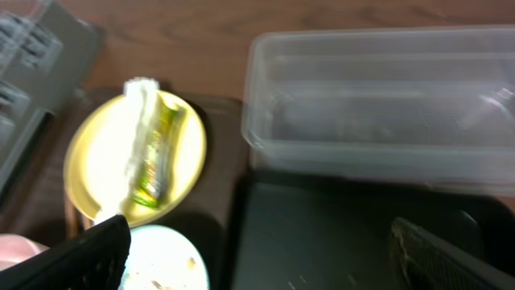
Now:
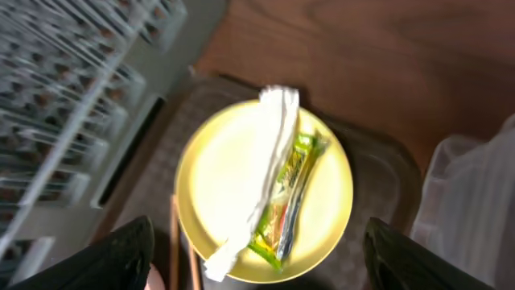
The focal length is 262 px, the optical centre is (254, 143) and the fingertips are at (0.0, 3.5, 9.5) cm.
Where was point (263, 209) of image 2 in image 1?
[139, 167]
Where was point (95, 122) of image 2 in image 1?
out of view
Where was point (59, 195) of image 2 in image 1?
out of view
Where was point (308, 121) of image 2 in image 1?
[168, 98]
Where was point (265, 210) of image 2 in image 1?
[143, 169]
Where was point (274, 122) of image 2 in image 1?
[138, 102]
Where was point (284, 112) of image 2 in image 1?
[145, 94]
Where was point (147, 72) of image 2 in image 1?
[30, 89]
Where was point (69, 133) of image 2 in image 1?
out of view
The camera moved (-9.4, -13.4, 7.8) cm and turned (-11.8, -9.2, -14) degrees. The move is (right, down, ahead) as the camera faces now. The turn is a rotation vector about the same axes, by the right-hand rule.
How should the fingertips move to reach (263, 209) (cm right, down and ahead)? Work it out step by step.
Same point in image 1: (139, 167)
Lens distortion: small
With the camera's turn undone = (139, 167) rotated by (11.8, 9.2, 14) degrees = (189, 91)
Disparity in y = 91 − 209 = -118 px
Pixels from centre = 91 − 143 = -52 px
Depth = (focal length × move down − pixels from centre × move ahead) ÷ disparity = (262 × (-13.4) − (-52) × 7.8) ÷ (-118) = (-3510.8 − (-405.6)) ÷ (-118) = -3105.2 ÷ (-118) = 26.3 cm
Right of the camera = (x − centre x) × depth ÷ focal length = (263 − 254) × 26.3 ÷ 262 = 0.9 cm
Down from the camera = (y − centre y) × depth ÷ focal length = (209 − 143) × 26.3 ÷ 262 = 6.6 cm
Offset = (right, down, depth) − fingertips = (0.9, 6.6, 26.3) − (0.0, 3.5, 9.5) = (0.9, 3.1, 16.8) cm
Is that point where the fingertips would close? no
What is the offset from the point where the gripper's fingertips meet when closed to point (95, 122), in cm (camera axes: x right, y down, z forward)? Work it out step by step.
Same point in image 1: out of view, so can't triangulate
Depth by eye ≈ 26.3 cm
Right of the camera ≈ -16.2 cm
Down from the camera ≈ -2.1 cm
Offset = (right, down, depth) − fingertips = (-16.2, -2.1, 26.3) − (0.0, 3.5, 9.5) = (-16.2, -5.6, 16.8) cm
Is that point where the fingertips would close? no
